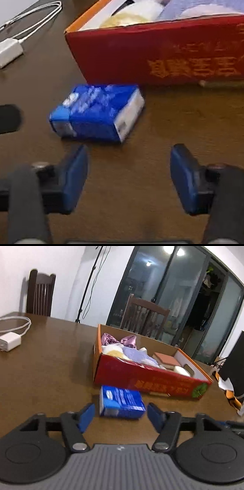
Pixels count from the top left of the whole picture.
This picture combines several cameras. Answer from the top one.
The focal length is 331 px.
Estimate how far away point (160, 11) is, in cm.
38.5
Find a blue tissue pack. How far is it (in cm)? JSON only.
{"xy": [98, 113], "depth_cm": 27.7}
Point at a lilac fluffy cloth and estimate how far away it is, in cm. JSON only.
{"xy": [220, 2], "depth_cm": 35.5}
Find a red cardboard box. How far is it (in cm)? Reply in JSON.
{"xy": [242, 56], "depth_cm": 26.4}
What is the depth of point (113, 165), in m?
0.26
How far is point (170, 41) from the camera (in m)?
0.29
